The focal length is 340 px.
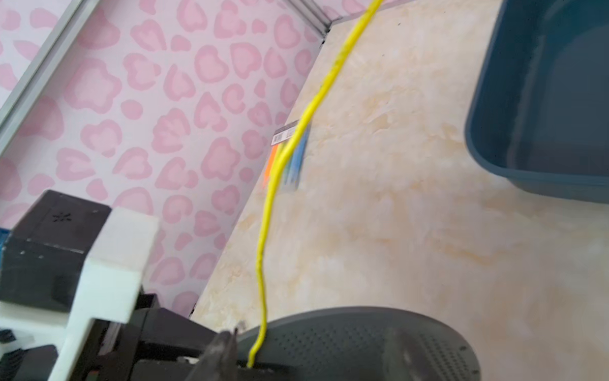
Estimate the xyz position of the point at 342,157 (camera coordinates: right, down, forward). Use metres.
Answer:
(0.059, -0.050, 0.525)

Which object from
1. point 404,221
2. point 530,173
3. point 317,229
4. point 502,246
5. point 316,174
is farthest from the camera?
point 316,174

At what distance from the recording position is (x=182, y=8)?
632 millimetres

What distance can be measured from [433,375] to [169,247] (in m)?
0.713

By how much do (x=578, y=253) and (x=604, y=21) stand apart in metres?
0.213

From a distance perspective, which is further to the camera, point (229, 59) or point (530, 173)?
point (229, 59)

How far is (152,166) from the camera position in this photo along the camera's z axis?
66.8 cm

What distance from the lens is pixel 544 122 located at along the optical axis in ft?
1.047

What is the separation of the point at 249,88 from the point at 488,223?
56.0 cm

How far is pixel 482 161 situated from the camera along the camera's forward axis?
0.927 feet

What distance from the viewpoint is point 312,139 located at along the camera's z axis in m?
0.606

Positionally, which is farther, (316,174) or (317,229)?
(316,174)

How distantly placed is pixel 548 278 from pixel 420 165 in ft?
0.563

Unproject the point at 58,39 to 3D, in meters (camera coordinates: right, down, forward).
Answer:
(-0.386, -0.223, 0.520)

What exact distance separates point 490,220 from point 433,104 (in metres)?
0.166

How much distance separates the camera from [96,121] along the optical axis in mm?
601

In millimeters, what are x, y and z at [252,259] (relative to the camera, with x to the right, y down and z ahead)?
(-87, 107, 595)

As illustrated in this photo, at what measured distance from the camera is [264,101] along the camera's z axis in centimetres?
76.2

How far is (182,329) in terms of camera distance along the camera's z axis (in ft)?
0.642

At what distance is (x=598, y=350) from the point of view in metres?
0.243

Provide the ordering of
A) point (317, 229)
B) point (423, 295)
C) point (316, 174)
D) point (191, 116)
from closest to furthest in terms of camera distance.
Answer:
point (423, 295), point (317, 229), point (316, 174), point (191, 116)

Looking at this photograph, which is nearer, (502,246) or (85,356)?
(85,356)

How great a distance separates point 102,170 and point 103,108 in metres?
0.105
